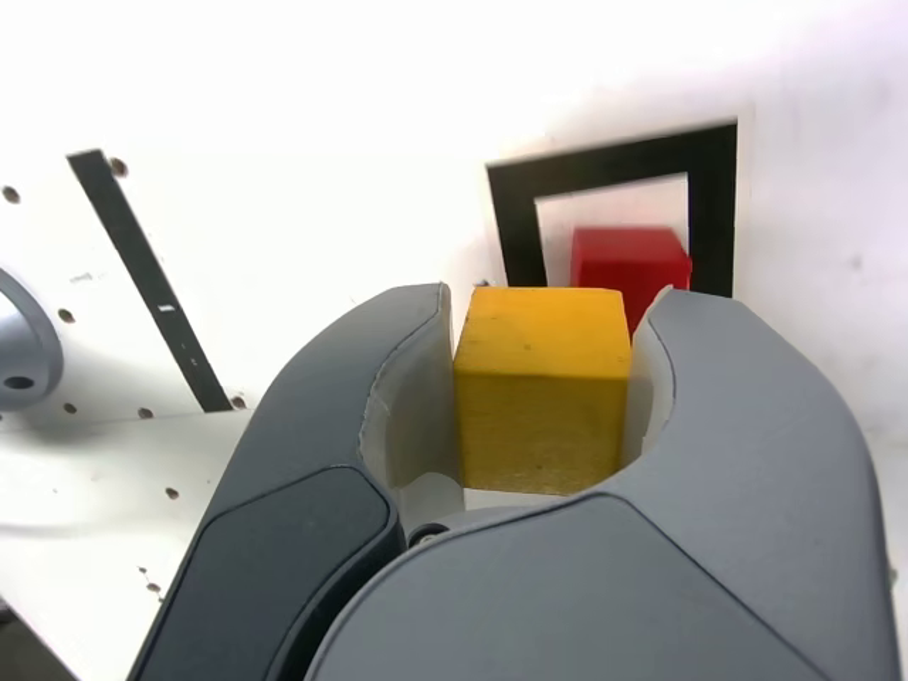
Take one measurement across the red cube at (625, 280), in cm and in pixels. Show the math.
Actual size ≈ 4.2 cm
Endpoints: (572, 280), (688, 280)
Size in pixels = 688 − 572 = 116 px
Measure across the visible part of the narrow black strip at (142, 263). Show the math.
Actual size ≈ 14.9 cm
Endpoints: (82, 152), (222, 410)
Size in pixels = √((222 − 82)² + (410 − 152)²) = 294 px
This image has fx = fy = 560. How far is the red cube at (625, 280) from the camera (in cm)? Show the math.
Distance from the camera = focal length × actual size / size in pixels = 560 × 4.2 / 116 = 20.3 cm
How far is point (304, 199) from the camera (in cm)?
25.0
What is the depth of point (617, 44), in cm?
20.3
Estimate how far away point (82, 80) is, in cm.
23.6
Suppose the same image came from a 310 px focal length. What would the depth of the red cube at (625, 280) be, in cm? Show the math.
Distance from the camera = focal length × actual size / size in pixels = 310 × 4.2 / 116 = 11.2 cm
